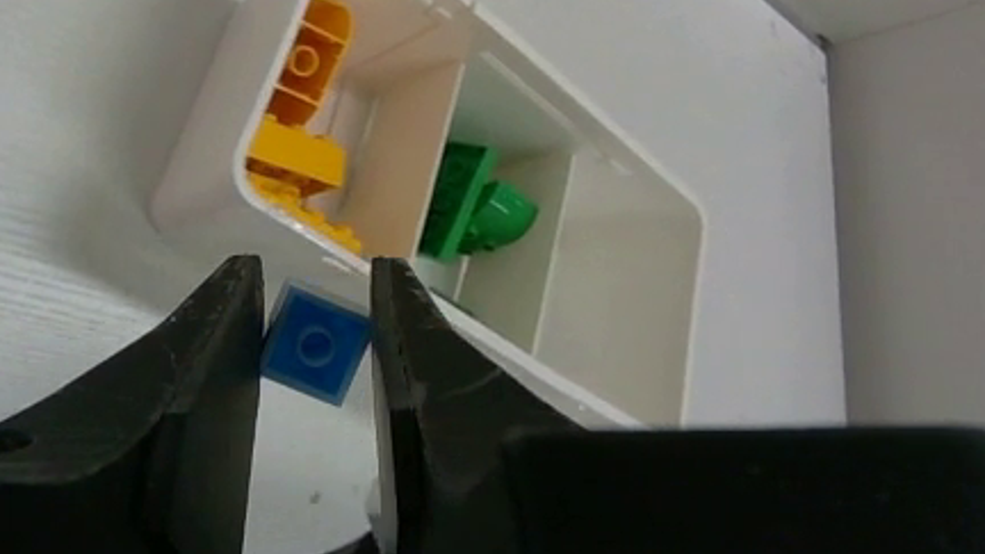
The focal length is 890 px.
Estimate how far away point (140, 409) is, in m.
0.083
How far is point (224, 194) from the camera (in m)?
0.312
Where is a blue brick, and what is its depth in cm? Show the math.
Position in the image: (315, 345)
Opposite edges: (294, 390), (331, 300)
Span in pixels = sqrt((331 - 294)^2 + (390 - 300)^2) = 97 px
Actual span ≈ 1.6 cm
Depth = focal length * actual span / span in pixels = 890 * 1.6 / 97 = 14.7 cm
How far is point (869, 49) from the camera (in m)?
0.903
